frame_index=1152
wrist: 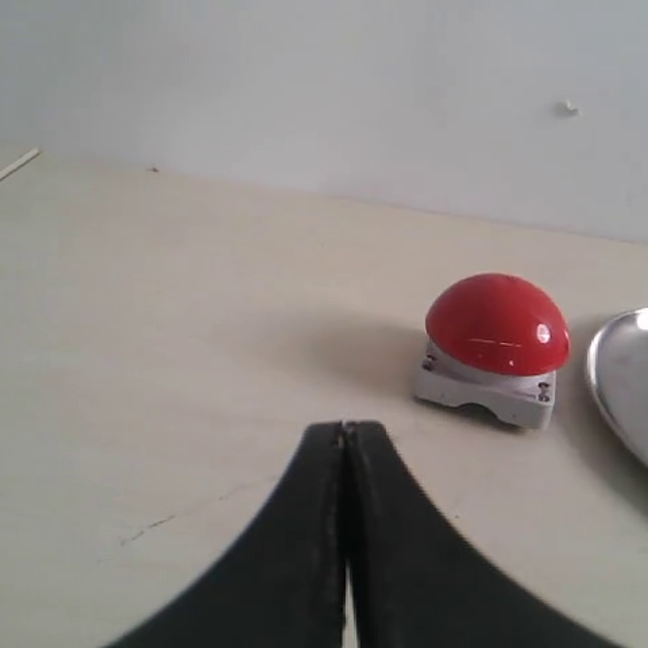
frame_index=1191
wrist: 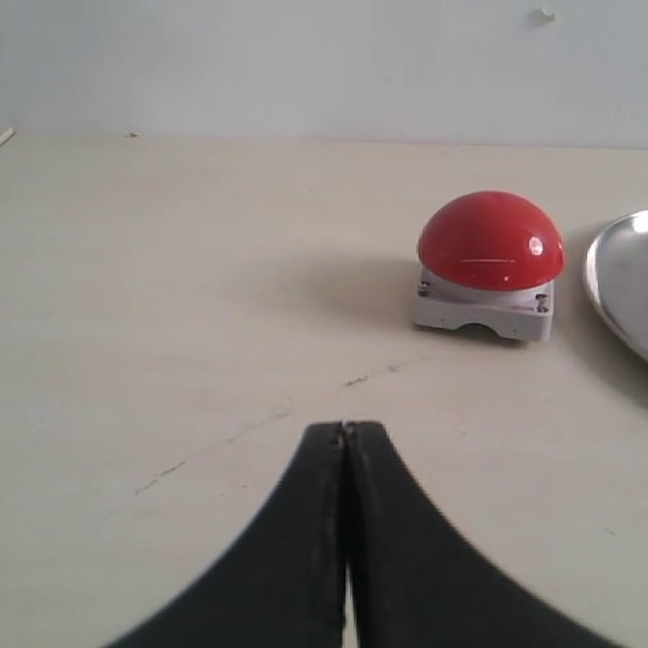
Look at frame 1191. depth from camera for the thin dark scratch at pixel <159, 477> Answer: 12.7 inches
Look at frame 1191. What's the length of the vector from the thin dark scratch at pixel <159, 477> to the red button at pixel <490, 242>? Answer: 8.0 inches
